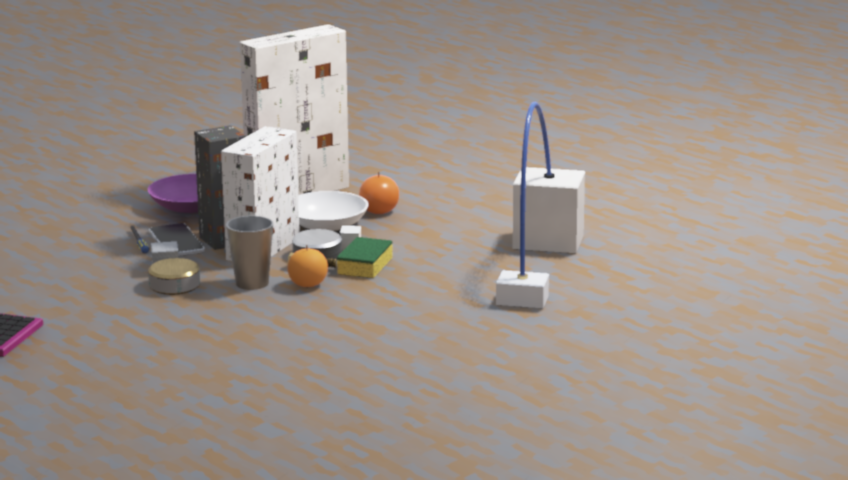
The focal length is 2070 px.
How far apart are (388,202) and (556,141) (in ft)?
1.80

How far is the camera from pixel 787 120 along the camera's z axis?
14.060 feet

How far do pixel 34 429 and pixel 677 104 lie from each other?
1.89 m

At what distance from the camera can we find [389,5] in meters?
5.20

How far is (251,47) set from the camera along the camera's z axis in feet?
12.19

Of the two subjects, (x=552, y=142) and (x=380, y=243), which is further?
(x=552, y=142)

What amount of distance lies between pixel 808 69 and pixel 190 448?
2209mm

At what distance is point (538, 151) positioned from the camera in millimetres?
4111

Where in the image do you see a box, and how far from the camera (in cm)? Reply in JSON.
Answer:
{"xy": [301, 99], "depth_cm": 379.6}

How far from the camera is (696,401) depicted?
3.03 meters

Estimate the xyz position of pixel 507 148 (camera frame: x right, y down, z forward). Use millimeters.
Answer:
(167, -183, 4130)

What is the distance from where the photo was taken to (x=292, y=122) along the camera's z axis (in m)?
3.80

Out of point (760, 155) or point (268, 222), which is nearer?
point (268, 222)

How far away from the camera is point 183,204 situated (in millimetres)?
3746

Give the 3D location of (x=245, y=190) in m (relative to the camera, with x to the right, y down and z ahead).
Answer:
(-0.302, -0.084, 3.505)

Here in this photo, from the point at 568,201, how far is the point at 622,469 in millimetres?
819

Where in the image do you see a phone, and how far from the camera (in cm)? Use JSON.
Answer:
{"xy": [179, 236], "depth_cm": 365.9}

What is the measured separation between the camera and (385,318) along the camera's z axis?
332.7cm

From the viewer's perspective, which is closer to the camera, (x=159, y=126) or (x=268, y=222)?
(x=268, y=222)
